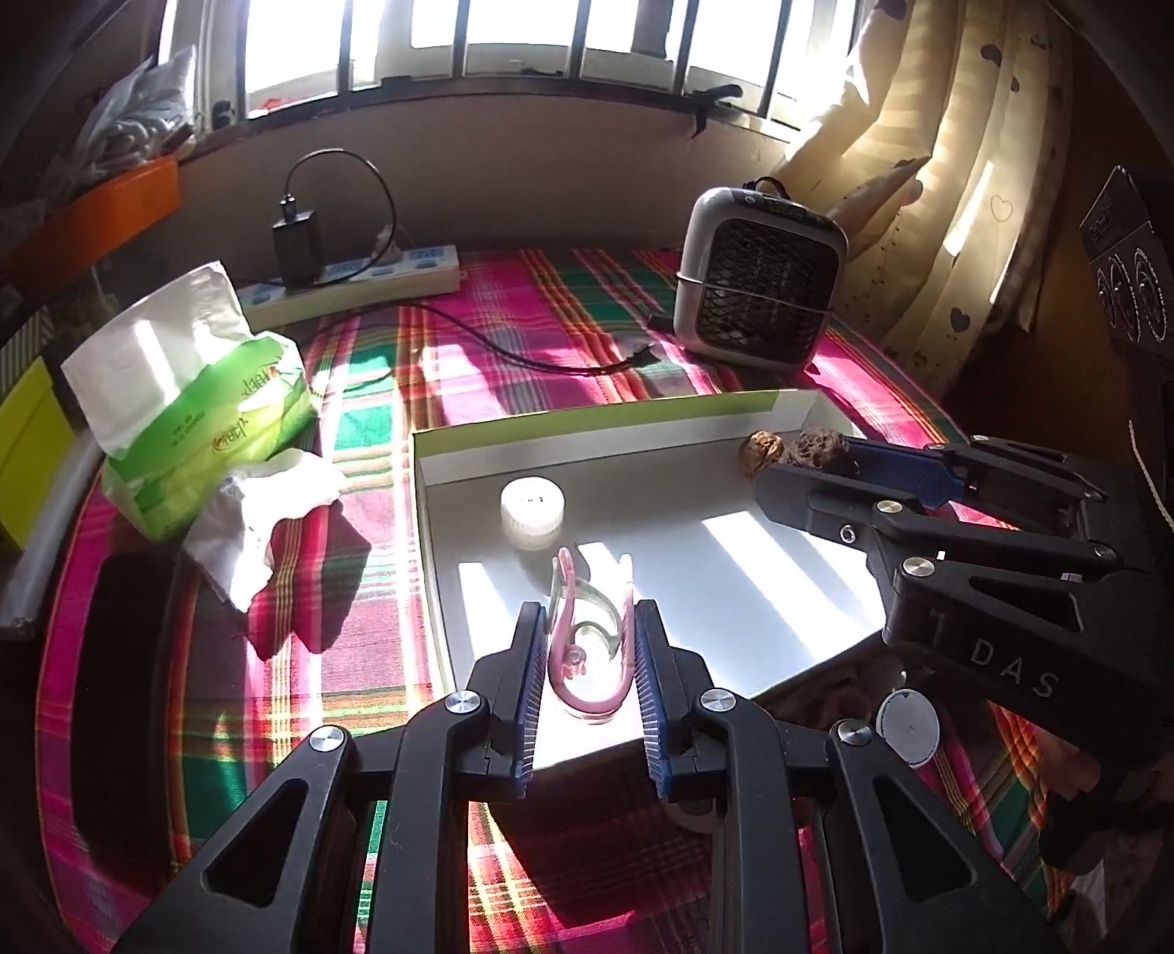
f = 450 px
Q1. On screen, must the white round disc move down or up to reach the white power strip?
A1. up

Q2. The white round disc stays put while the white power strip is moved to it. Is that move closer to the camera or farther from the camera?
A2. closer

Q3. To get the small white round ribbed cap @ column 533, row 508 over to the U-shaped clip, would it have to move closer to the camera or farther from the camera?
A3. closer

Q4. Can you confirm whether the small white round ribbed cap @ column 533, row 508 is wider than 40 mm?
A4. no

